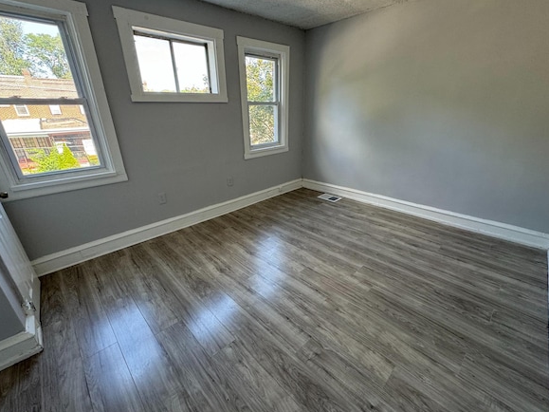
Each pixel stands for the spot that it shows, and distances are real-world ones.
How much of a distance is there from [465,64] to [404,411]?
3068mm

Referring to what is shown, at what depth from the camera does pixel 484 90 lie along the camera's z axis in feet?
7.81

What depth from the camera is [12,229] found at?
191cm

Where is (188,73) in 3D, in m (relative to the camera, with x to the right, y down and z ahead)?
(-0.95, -1.46, 2.71)

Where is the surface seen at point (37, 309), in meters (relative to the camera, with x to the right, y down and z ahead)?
(-1.68, 0.73, 1.72)

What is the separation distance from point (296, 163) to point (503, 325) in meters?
3.30

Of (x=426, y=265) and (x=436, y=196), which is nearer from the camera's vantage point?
(x=426, y=265)

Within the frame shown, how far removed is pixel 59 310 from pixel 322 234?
238 centimetres

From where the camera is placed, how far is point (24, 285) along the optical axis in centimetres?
164

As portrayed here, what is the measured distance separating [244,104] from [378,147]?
6.28 feet

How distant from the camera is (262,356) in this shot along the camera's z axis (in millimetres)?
1387

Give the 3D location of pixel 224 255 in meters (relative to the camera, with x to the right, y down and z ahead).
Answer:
(-0.50, 0.50, 2.39)

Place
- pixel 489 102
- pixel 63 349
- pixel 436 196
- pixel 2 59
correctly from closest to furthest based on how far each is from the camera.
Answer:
pixel 63 349 < pixel 2 59 < pixel 489 102 < pixel 436 196

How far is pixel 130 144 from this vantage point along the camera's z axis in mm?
2445

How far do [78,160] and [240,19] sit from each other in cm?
237

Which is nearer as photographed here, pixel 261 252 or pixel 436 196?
pixel 261 252

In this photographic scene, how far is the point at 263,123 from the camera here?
3639 millimetres

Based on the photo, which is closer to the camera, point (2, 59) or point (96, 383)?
point (96, 383)

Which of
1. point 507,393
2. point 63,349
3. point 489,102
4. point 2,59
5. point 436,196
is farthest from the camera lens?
point 436,196

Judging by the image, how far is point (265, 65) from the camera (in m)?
3.50

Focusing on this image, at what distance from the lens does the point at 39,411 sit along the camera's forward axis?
116 centimetres

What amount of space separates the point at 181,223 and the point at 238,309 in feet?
5.28

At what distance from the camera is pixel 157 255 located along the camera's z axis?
242 cm
